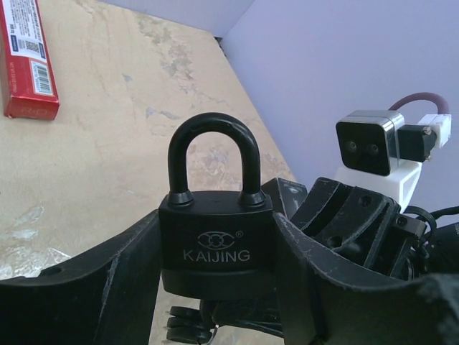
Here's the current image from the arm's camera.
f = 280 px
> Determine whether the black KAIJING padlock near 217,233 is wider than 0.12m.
no
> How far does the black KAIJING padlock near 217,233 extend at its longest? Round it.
roughly 0.08m
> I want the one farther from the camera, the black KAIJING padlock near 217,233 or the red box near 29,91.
the red box
